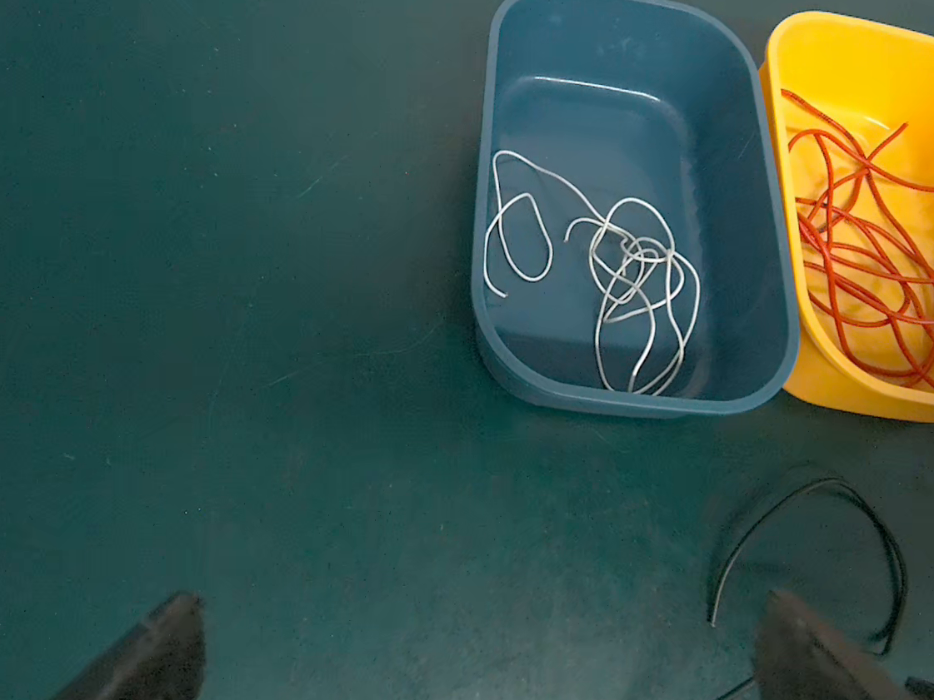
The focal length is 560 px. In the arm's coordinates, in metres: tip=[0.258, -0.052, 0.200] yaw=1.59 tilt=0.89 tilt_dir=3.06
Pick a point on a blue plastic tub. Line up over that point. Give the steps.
Blue plastic tub: at (621, 81)
Going straight down, the gripper lands at: (416, 596)
Error right in the image ~ 0.130 m
Error up in the image ~ 0.301 m
Image right, in the arm's axes = (cos(yaw), sin(yaw)) = (cos(1.59), sin(1.59)) = (-0.019, 1.000)
Image up, in the arm's axes = (-sin(yaw), cos(yaw)) = (-1.000, -0.019)
Move = error right * image right + error up * image up = 0.130 * (-0.019, 1.000) + 0.301 * (-1.000, -0.019) = (-0.303, 0.124) m
New position = tip + move = (0.258, -0.052) + (-0.303, 0.124) = (-0.045, 0.072) m
Distance to move = sqrt((-0.303)**2 + 0.124**2) = 0.327 m
Lined up already (within 0.02 m)? 0.327 >= 0.02, so no
